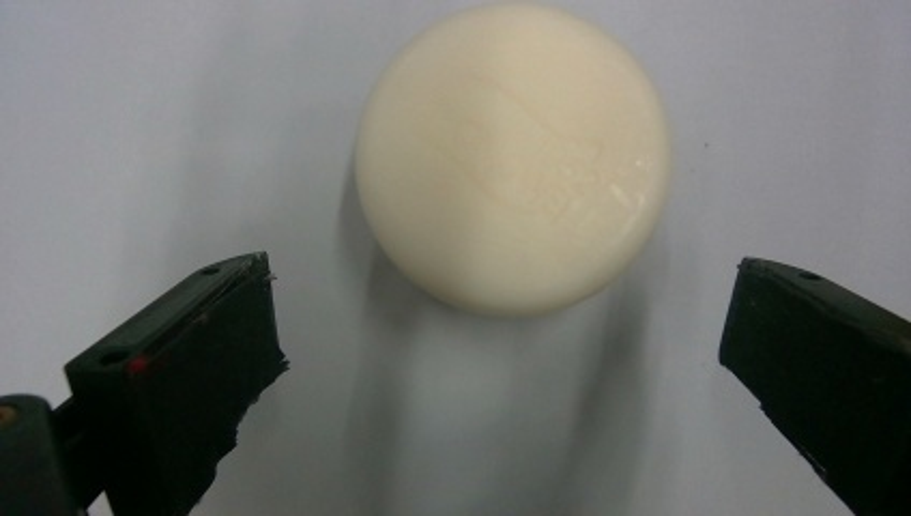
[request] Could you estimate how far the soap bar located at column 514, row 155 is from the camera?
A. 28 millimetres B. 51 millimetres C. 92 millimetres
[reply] C.
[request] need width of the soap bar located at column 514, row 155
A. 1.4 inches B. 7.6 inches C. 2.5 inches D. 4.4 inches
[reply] C.
